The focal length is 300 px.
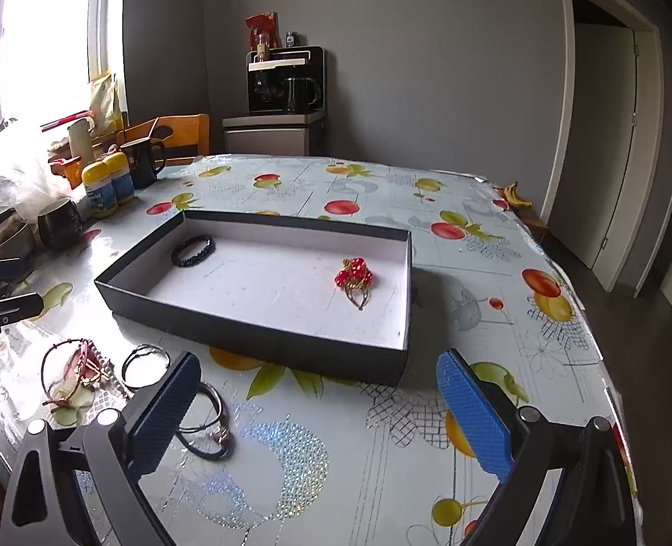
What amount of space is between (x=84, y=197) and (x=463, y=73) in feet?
5.045

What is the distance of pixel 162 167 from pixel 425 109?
1206mm

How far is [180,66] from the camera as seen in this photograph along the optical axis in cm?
106.5

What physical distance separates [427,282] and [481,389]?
228 mm

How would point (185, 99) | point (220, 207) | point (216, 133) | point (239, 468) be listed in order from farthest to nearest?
point (216, 133), point (185, 99), point (220, 207), point (239, 468)

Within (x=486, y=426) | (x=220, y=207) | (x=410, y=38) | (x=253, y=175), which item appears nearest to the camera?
(x=486, y=426)

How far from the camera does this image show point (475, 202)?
1.675 ft

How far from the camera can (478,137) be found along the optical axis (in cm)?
125.1

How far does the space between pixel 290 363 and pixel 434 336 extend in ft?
0.400

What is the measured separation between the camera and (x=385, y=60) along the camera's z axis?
3.714 ft

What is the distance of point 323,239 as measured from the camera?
13.10 inches

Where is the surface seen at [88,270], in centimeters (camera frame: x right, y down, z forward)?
(-33.9, -0.3, 30.1)

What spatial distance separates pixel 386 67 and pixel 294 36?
18.96 inches

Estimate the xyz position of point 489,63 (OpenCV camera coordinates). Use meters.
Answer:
(0.767, -1.008, 1.014)

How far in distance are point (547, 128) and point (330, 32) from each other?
120.7 centimetres

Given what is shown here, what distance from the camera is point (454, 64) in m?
1.071

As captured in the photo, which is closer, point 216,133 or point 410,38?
point 410,38

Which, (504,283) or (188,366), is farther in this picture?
(504,283)

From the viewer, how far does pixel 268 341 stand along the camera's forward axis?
19.5cm

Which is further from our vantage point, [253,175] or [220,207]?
[253,175]

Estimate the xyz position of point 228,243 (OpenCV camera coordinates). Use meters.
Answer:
(-0.133, -0.037, 0.351)

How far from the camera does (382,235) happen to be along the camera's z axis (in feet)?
1.035

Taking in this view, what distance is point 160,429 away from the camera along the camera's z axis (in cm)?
6.9
